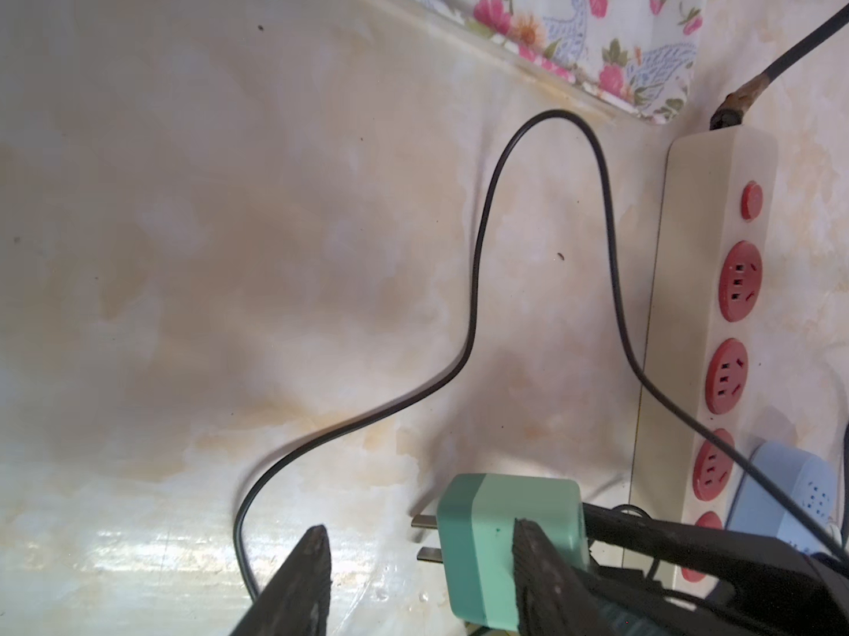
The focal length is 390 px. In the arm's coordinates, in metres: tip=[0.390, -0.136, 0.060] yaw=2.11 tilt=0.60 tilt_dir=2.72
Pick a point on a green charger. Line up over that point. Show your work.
Green charger: at (481, 539)
Spot straight below the gripper: (351, 472)
Gap right in the picture: about 0.032 m
Gap up in the picture: about -0.015 m
Picture right, in the arm's axes = (cos(yaw), sin(yaw)) = (cos(2.11), sin(2.11)) = (-0.513, 0.858)
Picture up, in the arm's axes = (-sin(yaw), cos(yaw)) = (-0.858, -0.513)
Move = gap right * picture right + gap up * picture up = 0.032 * (-0.513, 0.858) + (-0.015) * (-0.858, -0.513) = (-0.004, 0.035) m
New position = tip + move = (0.390, -0.136) + (-0.004, 0.035) = (0.386, -0.101) m
Distance to move = sqrt((-0.004)^2 + 0.035^2) = 0.035 m
Lined up to begin with (within 0.02 m)? 0.035 >= 0.02, so no
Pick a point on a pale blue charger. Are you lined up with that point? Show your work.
Pale blue charger: at (767, 505)
Spot straight below the gripper: (351, 472)
Gap right in the picture: about 0.303 m
Gap up in the picture: about -0.091 m
Picture right, in the arm's axes = (cos(yaw), sin(yaw)) = (cos(2.11), sin(2.11)) = (-0.513, 0.858)
Picture up, in the arm's axes = (-sin(yaw), cos(yaw)) = (-0.858, -0.513)
Move = gap right * picture right + gap up * picture up = 0.303 * (-0.513, 0.858) + (-0.091) * (-0.858, -0.513) = (-0.077, 0.307) m
New position = tip + move = (0.390, -0.136) + (-0.077, 0.307) = (0.313, 0.171) m
Distance to move = sqrt((-0.077)^2 + 0.307^2) = 0.317 m
Lined up (within 0.02 m)? 0.317 >= 0.02, so no
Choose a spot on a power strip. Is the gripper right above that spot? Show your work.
Power strip: at (687, 270)
Spot straight below the gripper: (351, 472)
Gap right in the picture: about 0.167 m
Gap up in the picture: about 0.065 m
Picture right, in the arm's axes = (cos(yaw), sin(yaw)) = (cos(2.11), sin(2.11)) = (-0.513, 0.858)
Picture up, in the arm's axes = (-sin(yaw), cos(yaw)) = (-0.858, -0.513)
Move = gap right * picture right + gap up * picture up = 0.167 * (-0.513, 0.858) + 0.065 * (-0.858, -0.513) = (-0.141, 0.110) m
New position = tip + move = (0.390, -0.136) + (-0.141, 0.110) = (0.249, -0.026) m
Distance to move = sqrt((-0.141)^2 + 0.110^2) = 0.179 m
Lined up (within 0.02 m)? 0.179 >= 0.02, so no
